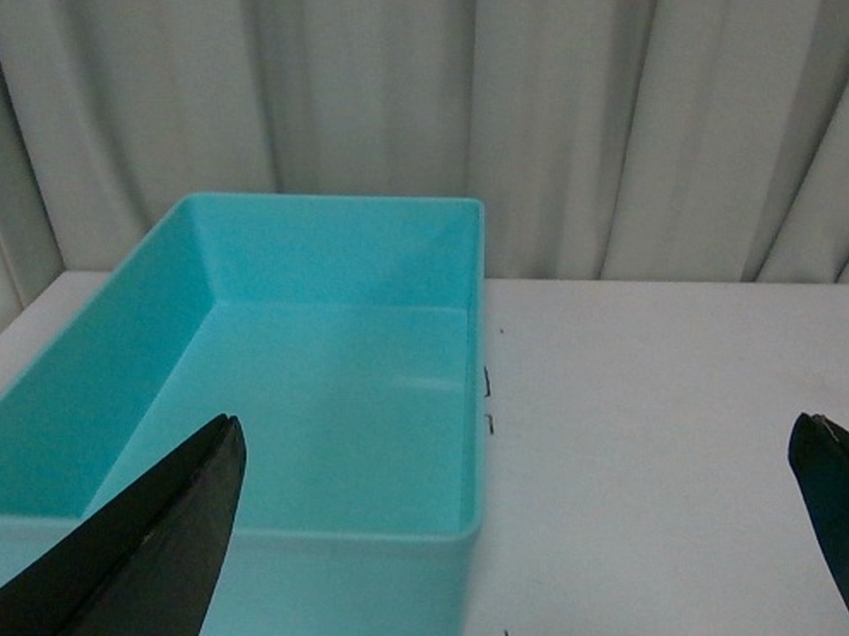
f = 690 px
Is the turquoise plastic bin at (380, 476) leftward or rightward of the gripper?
left
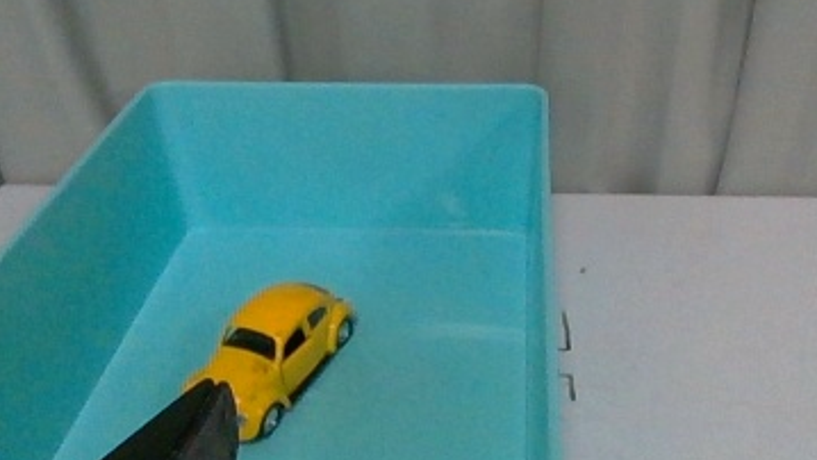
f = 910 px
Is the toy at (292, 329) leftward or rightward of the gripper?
left
